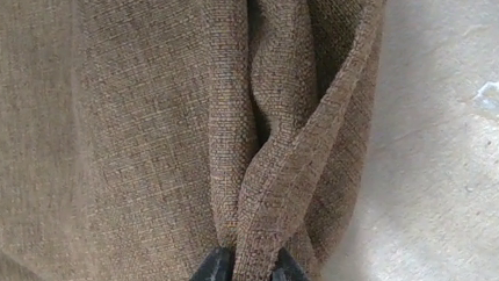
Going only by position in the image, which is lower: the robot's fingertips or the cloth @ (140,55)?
the robot's fingertips
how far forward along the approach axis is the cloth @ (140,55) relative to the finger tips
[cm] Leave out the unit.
6.1
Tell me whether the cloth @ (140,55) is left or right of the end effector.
left
